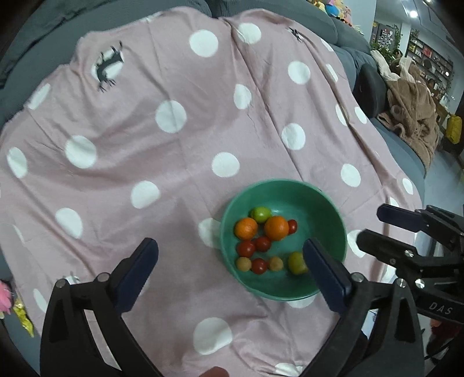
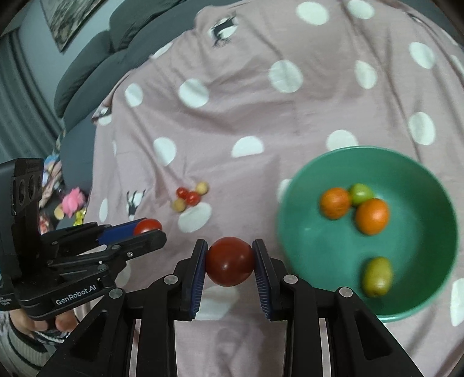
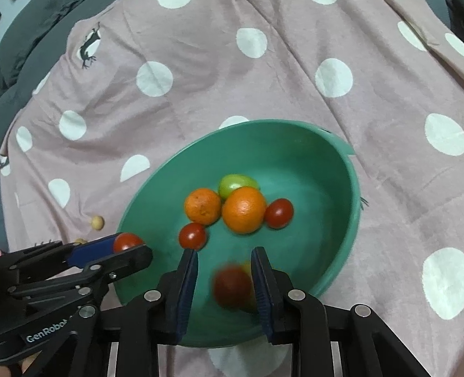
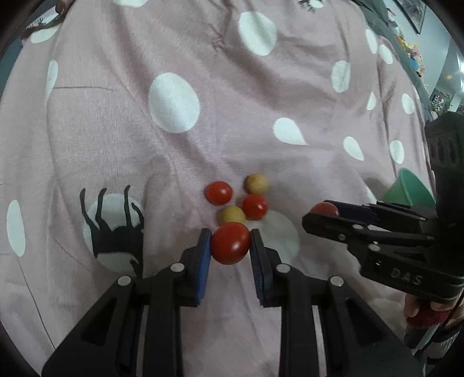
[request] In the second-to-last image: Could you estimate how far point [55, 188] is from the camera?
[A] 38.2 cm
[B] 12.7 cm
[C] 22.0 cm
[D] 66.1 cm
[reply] [A]
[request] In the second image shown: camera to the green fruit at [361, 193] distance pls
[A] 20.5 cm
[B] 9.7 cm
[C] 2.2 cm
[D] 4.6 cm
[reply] [A]
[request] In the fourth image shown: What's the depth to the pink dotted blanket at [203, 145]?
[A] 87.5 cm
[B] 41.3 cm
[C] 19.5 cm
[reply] [C]
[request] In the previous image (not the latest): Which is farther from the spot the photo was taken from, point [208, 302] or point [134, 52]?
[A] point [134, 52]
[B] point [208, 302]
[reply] [A]
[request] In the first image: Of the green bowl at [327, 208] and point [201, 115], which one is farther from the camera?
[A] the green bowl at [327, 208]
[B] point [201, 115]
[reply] [B]
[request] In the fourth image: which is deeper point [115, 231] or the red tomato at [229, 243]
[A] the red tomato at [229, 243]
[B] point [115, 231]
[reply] [B]
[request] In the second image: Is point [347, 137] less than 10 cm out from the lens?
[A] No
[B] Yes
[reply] [A]
